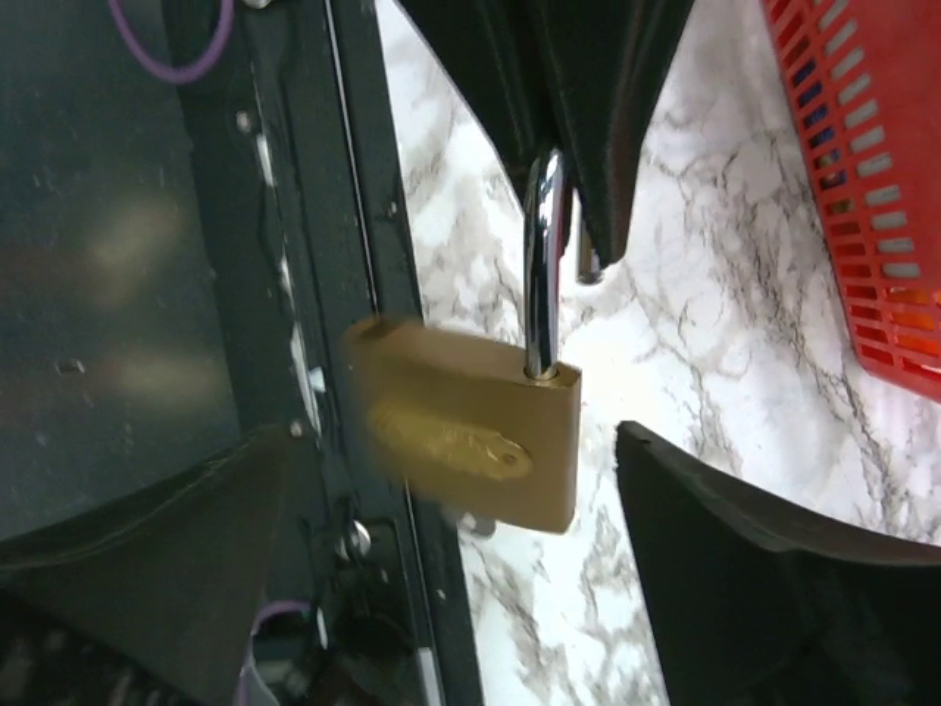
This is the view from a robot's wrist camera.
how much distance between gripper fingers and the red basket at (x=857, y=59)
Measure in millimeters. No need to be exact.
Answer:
Roughly 324 millimetres
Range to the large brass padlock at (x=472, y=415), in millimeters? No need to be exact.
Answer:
Roughly 137 millimetres
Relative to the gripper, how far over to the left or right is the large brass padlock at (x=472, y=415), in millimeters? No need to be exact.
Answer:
6 millimetres right
